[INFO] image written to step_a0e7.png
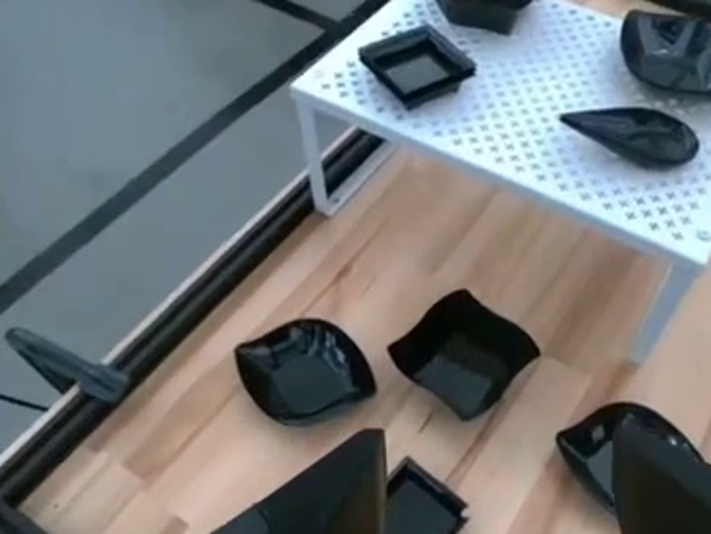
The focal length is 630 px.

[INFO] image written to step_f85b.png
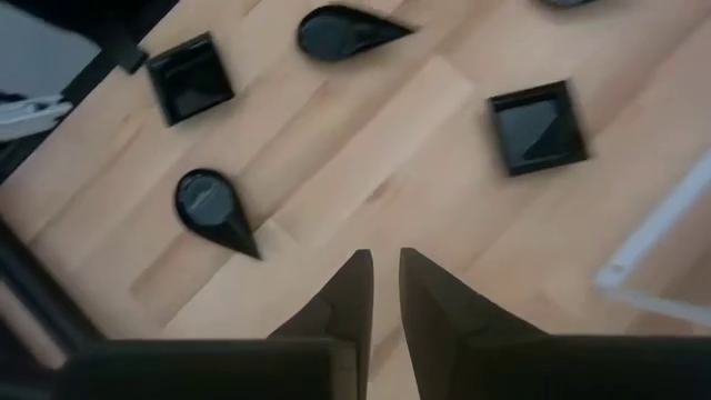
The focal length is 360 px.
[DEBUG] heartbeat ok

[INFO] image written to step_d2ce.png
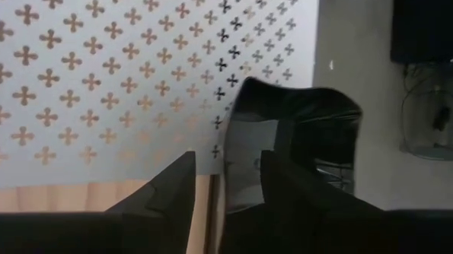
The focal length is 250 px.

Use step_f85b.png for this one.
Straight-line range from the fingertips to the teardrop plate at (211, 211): 199 mm.
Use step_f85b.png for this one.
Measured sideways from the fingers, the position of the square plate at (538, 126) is 126 mm right.
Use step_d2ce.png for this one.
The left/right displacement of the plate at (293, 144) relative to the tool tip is 38 mm right.
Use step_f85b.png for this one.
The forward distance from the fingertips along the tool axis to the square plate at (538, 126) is 171 mm.
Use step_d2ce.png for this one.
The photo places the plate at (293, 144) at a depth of 139 mm.
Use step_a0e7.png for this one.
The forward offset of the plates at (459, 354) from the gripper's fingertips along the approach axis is 350 mm.
